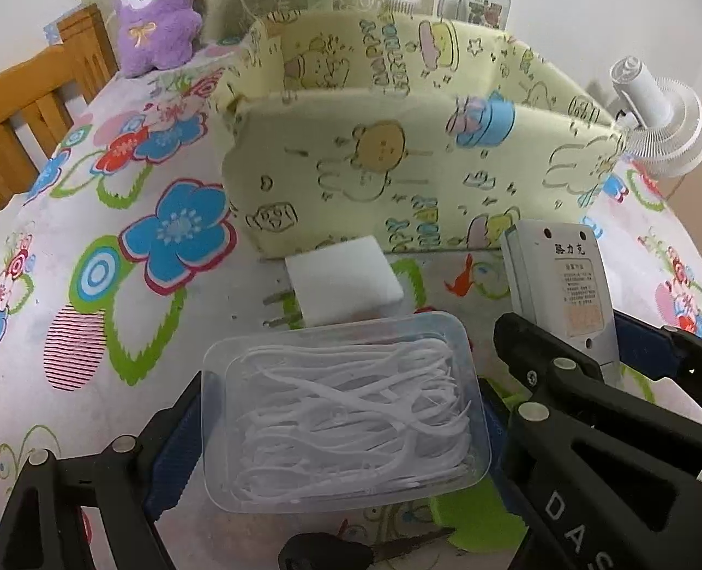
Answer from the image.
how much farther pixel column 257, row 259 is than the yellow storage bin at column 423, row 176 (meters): 0.053
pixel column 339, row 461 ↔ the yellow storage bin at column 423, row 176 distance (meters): 0.110
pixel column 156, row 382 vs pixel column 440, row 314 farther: pixel column 156, row 382
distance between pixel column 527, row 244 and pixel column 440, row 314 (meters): 0.043
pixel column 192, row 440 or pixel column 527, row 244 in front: pixel column 192, row 440
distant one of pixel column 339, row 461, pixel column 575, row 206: pixel column 575, row 206
